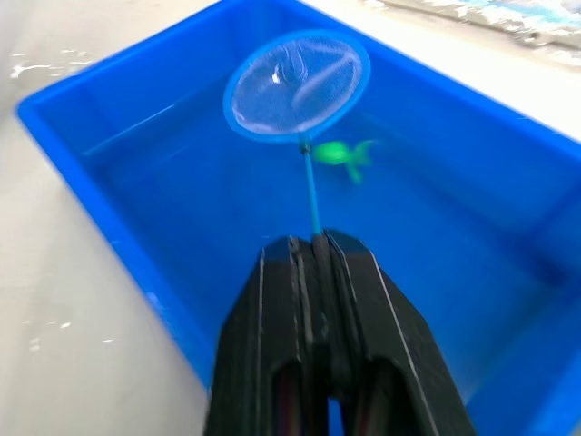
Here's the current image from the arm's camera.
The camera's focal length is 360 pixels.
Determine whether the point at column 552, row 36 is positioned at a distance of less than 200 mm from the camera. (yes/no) No.
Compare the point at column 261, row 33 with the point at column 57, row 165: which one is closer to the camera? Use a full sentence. Out of the point at column 261, row 33 and the point at column 57, row 165, closest to the camera is the point at column 57, row 165.
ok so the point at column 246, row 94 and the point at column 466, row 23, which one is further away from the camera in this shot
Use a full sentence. In terms of distance to the camera, between the point at column 246, row 94 and the point at column 466, row 23 the larger belongs to the point at column 466, row 23.
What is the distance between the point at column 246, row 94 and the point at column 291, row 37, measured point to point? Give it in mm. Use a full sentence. Between the point at column 246, row 94 and the point at column 291, row 37, the distance is 40 mm.
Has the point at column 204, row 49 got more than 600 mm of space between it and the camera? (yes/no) No.
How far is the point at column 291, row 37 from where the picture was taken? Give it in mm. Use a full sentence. The picture puts the point at column 291, row 37 at a depth of 192 mm.
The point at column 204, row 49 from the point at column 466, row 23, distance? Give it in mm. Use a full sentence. The real-world distance between the point at column 204, row 49 and the point at column 466, row 23 is approximately 259 mm.
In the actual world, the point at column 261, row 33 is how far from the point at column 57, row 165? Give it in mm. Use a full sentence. The point at column 261, row 33 and the point at column 57, row 165 sit about 172 mm from each other.
